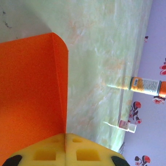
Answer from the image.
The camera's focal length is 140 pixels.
Is the sheet at (x=9, y=102) on the left or right of the gripper as seen in the photo?
Answer:
That's left.
Determine the axial distance between the fingertips and the sheet at (x=9, y=102).
Answer:
Roughly 2.0 centimeters ahead of the tips.
